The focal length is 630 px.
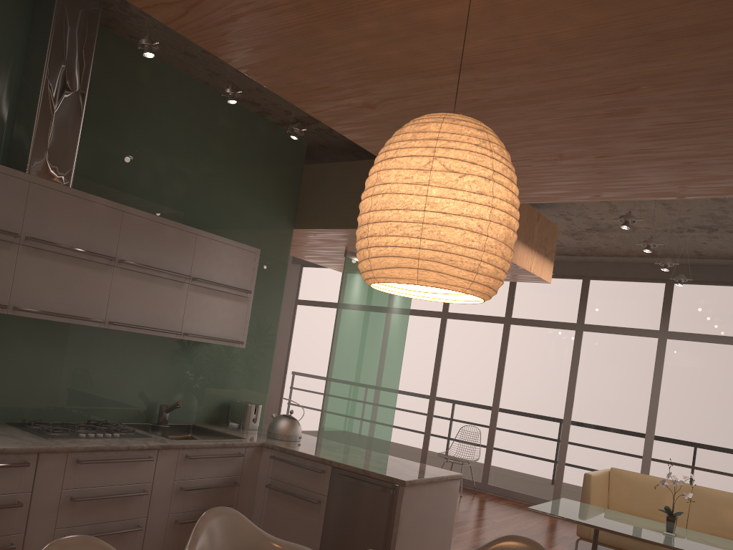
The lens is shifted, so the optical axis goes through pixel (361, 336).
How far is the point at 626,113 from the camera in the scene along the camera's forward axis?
8.96ft

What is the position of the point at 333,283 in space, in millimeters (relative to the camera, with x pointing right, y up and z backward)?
(-496, 919, -10927)

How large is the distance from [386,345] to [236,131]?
2918 millimetres

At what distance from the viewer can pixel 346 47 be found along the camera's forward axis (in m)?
2.52

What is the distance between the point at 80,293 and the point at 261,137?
219 centimetres

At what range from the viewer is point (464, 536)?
20.5 feet

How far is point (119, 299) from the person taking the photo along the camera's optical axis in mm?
3820

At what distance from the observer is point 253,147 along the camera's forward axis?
5070 millimetres

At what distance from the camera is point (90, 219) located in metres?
3.62

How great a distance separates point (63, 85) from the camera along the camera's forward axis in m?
3.52

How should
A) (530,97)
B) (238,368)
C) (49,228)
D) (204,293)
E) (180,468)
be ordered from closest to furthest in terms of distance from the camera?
(530,97)
(49,228)
(180,468)
(204,293)
(238,368)

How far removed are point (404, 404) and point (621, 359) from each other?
10.8 feet

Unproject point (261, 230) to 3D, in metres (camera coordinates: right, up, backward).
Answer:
(-0.83, 0.87, -5.23)

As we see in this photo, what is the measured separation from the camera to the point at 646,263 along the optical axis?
800 centimetres

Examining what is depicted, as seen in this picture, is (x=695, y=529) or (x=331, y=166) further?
(x=695, y=529)

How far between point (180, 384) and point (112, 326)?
3.33 feet

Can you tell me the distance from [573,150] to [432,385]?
653 cm

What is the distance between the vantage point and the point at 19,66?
360cm

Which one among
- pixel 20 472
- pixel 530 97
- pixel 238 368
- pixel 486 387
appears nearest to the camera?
pixel 530 97

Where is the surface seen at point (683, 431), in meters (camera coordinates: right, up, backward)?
(3.83, -1.13, -7.52)

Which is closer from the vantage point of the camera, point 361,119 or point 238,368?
point 361,119

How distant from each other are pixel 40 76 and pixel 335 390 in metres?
3.76

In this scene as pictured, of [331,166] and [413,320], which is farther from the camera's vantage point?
[413,320]
